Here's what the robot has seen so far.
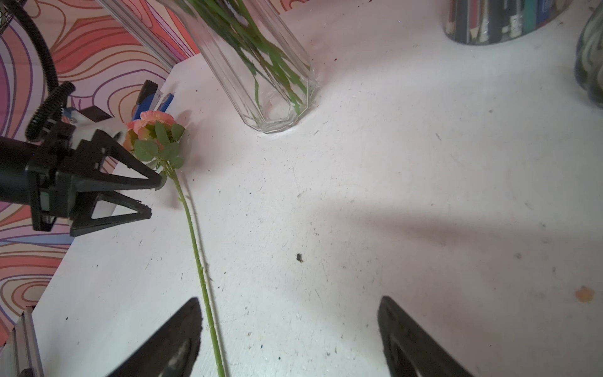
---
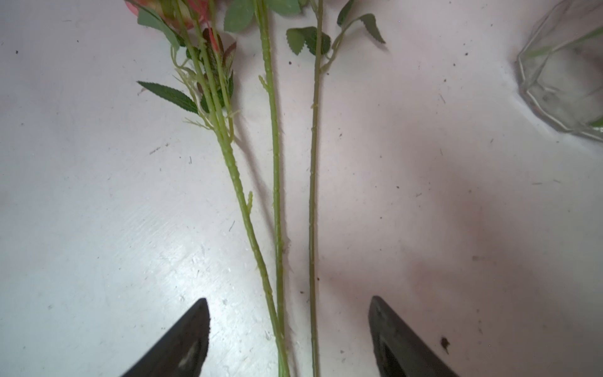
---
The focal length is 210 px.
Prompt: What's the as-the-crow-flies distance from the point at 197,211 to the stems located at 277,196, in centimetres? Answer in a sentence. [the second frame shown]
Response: It comes to 6.5 cm.

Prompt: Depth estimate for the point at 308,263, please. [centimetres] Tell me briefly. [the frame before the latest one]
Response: About 19.0 cm from the camera.

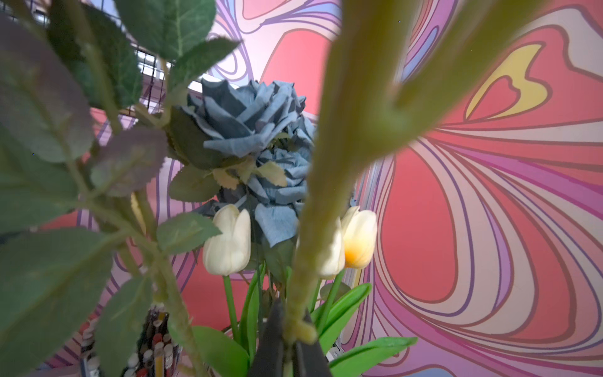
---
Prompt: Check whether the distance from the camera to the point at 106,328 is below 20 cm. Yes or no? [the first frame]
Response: no

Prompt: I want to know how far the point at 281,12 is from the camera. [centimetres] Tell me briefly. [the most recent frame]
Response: Roughly 42.5 cm from the viewpoint.

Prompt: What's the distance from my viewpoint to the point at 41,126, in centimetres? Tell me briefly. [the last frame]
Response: 6.5 cm, roughly.

